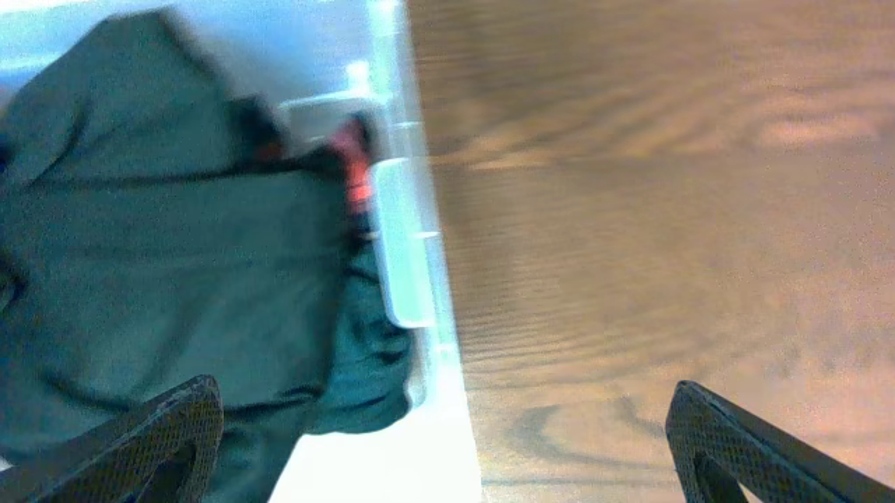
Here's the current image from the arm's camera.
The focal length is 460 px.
Operator: left/right distance from the fingertips to the dark clothes located at x=169, y=252
Roughly is fine.
Robot: About 14 cm left.
Operator: How much more forward travel do the fingers need to be level with the dark clothes located at x=169, y=252? Roughly is fine.
Robot: Around 13 cm forward.
